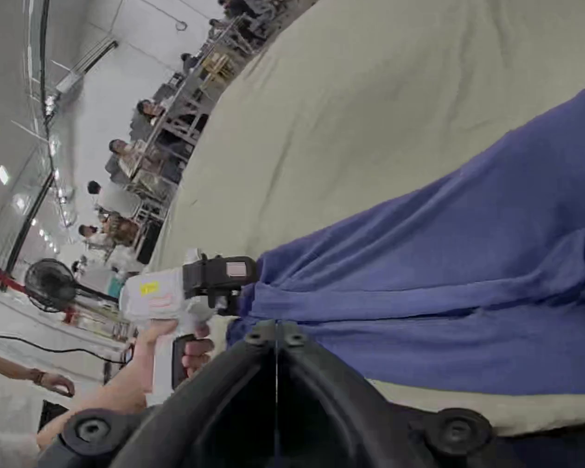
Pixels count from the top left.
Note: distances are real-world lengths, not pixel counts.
the spot at pixel (332,117)–the spot at pixel (175,5) distance: 835.8 centimeters
the spot at pixel (353,73) observed depth: 45.3 centimeters
the spot at pixel (340,323) distance from the spot at pixel (246,47): 556.8 centimeters
the spot at pixel (332,117) depth value: 45.4 centimeters
distance camera to the spot at pixel (504,184): 18.8 centimeters
